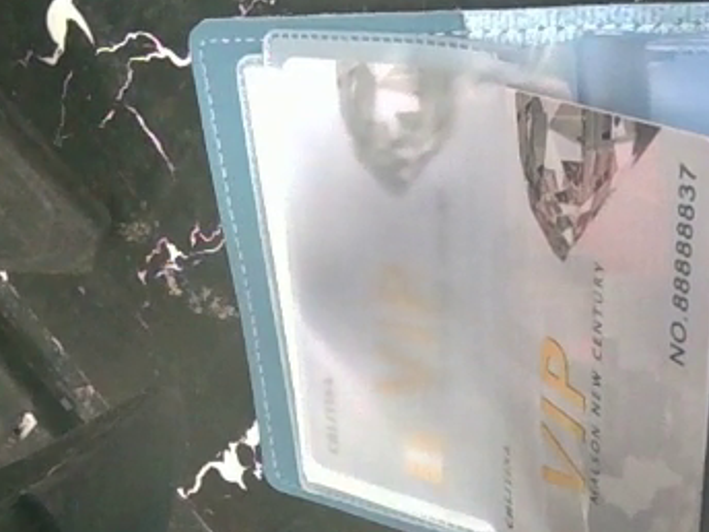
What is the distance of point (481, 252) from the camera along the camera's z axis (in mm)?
146

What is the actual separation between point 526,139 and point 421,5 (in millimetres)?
34

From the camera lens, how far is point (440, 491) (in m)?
0.18

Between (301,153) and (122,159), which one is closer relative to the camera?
(301,153)

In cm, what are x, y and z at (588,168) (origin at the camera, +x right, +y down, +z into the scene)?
(3.2, -1.3, 12.0)

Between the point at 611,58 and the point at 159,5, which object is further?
the point at 159,5

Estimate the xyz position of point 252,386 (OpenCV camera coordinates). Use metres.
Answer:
(-0.023, 0.027, 0.204)

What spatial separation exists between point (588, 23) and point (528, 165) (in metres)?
0.02

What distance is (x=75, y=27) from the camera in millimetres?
196

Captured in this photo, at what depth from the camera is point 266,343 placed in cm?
18.9

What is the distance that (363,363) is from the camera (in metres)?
0.17

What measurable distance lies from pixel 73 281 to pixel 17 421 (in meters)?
0.07

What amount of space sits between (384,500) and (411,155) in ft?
0.25

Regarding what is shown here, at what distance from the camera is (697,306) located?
10.5cm

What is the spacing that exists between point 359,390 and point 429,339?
23 millimetres

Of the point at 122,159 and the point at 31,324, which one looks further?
the point at 31,324

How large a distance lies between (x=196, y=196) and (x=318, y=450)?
60 millimetres

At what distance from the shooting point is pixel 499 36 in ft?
0.46

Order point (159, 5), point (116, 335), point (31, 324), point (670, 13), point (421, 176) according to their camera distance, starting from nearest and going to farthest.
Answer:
1. point (670, 13)
2. point (421, 176)
3. point (159, 5)
4. point (116, 335)
5. point (31, 324)

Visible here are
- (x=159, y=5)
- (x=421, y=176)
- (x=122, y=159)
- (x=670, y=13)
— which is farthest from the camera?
(x=122, y=159)

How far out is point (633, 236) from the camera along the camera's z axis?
0.11 meters

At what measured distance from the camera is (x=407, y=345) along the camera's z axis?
16.6 centimetres

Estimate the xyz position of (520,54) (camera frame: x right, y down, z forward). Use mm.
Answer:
(26, -33, 139)
